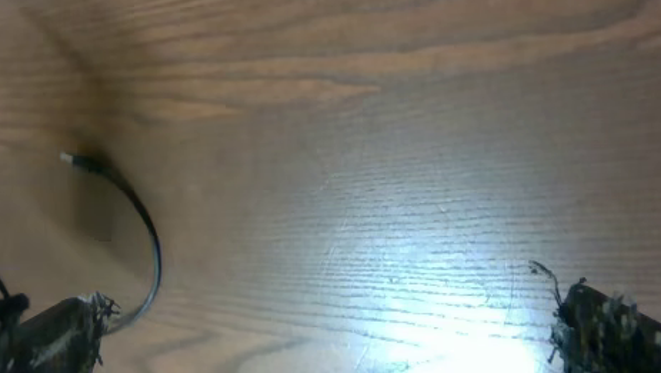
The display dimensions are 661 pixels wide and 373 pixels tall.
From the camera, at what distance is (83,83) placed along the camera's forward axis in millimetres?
382

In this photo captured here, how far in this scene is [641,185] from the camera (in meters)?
0.25

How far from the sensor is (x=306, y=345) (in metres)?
0.36

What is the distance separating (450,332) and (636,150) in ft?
0.51

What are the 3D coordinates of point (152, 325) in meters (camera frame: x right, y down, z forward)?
(-0.161, 0.125, 0.415)

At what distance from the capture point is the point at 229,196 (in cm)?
35.3

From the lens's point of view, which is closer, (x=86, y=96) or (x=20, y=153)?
(x=86, y=96)

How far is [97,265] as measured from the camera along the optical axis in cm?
42.4

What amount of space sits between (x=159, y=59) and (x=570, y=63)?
28.1cm

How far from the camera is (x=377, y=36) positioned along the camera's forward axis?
28.7 centimetres

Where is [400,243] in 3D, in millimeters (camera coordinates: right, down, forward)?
(46, 38, 312)

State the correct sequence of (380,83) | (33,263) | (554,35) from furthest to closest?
(33,263) → (380,83) → (554,35)

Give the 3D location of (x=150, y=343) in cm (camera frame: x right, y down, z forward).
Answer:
(-16.5, 14.4, 42.1)

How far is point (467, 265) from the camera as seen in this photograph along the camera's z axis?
29.9 centimetres

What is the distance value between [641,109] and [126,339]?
44.1cm

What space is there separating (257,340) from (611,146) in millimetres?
283

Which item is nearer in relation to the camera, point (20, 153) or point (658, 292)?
point (658, 292)

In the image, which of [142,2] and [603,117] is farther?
[142,2]

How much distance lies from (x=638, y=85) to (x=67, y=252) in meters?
0.47

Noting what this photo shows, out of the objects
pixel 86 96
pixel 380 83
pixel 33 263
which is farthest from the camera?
pixel 33 263

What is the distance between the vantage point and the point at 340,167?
12.41 inches

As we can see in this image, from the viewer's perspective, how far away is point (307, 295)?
34.8cm

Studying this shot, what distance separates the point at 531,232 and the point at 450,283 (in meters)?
0.06
